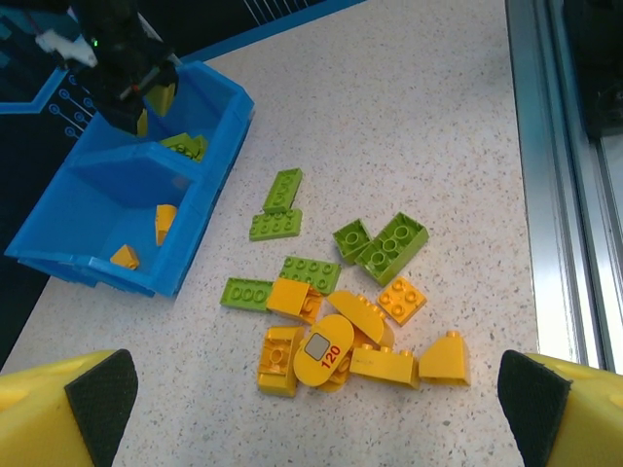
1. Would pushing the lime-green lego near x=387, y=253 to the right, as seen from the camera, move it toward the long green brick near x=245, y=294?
no
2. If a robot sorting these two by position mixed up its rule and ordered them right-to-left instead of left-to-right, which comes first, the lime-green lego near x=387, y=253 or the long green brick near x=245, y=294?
the lime-green lego
